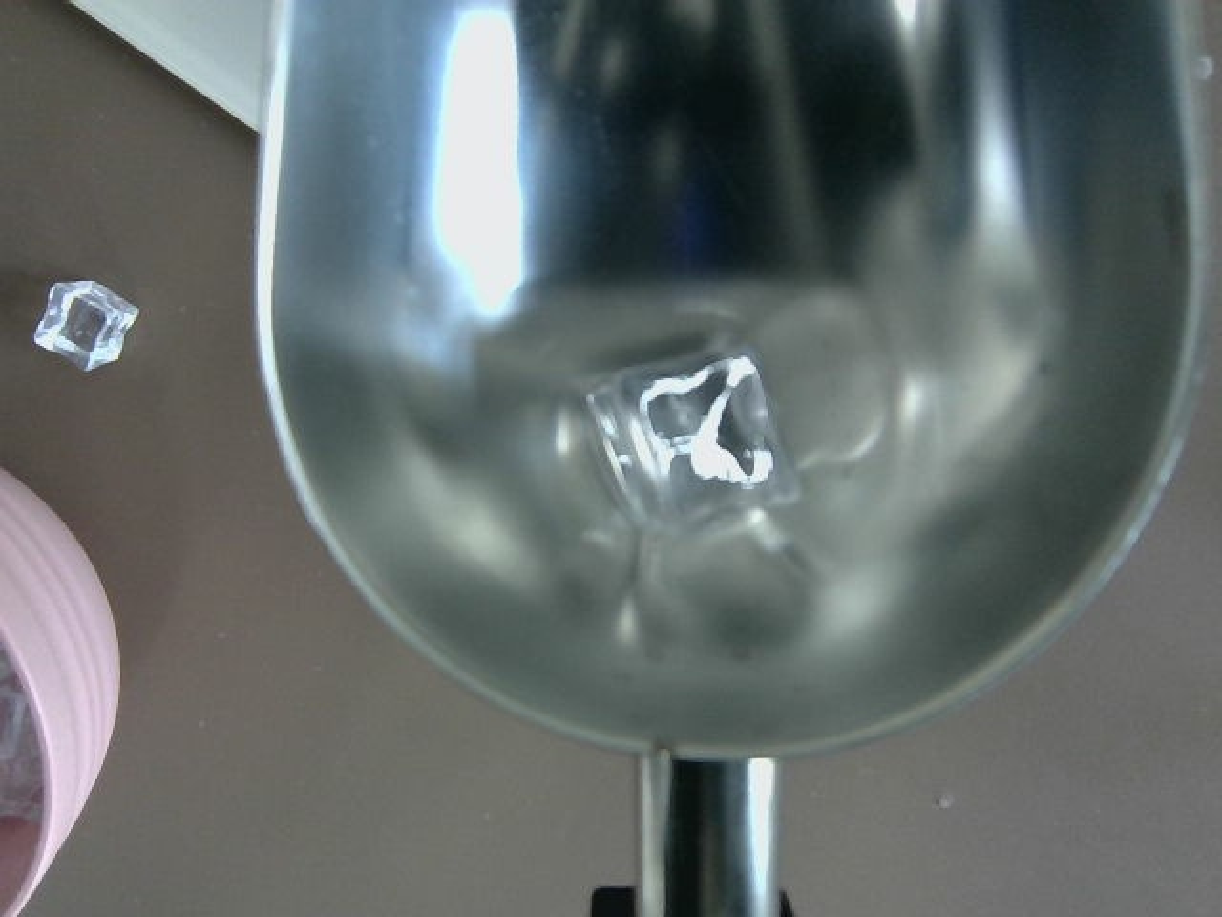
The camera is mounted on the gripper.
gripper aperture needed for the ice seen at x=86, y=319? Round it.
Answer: 3 centimeters
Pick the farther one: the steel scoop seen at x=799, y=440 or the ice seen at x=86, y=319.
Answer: the ice
